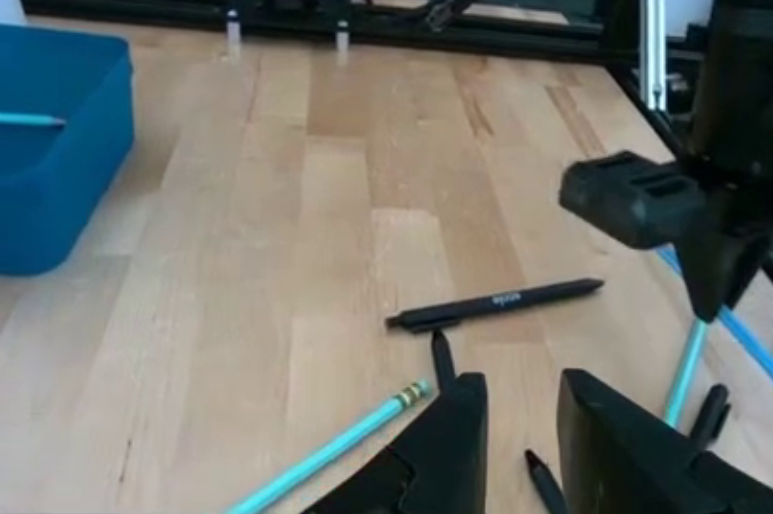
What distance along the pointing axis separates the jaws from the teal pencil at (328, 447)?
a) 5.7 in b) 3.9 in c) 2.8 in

a

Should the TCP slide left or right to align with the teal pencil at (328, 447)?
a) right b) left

b

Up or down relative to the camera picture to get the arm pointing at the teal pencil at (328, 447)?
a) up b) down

b

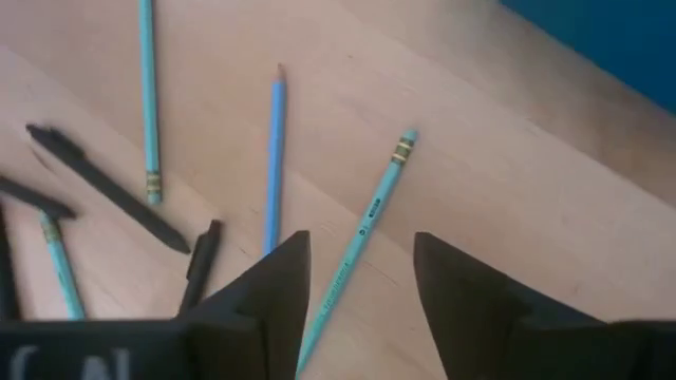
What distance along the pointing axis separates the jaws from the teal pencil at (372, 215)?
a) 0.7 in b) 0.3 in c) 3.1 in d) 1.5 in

c

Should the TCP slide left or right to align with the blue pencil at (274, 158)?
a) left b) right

a

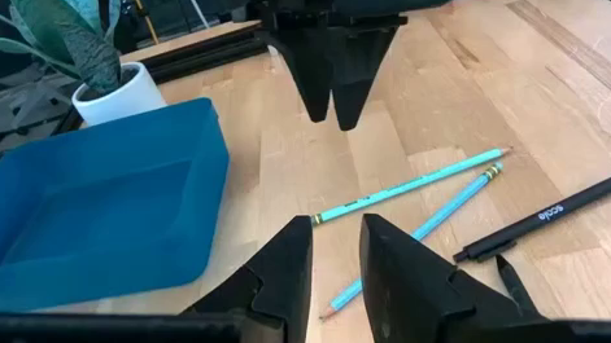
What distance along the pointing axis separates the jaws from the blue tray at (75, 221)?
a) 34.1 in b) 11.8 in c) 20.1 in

b

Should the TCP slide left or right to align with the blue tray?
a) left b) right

a

